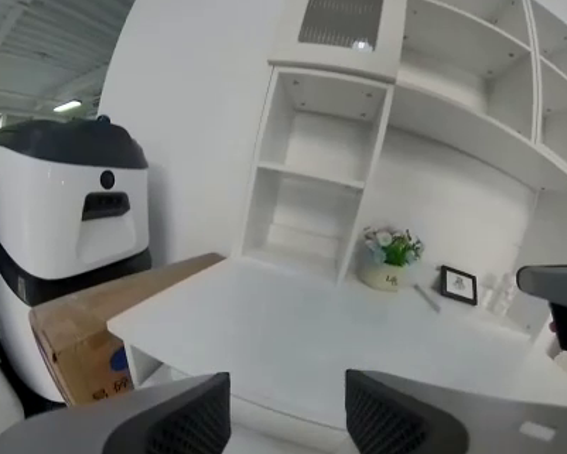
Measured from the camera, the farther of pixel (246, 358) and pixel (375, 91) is pixel (375, 91).
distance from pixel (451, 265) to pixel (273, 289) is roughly 648 millimeters
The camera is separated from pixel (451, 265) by 623 millimeters.
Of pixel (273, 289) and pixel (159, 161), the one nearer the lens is pixel (273, 289).
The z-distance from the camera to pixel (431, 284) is 632 millimeters.
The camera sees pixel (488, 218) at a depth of 577 millimeters.
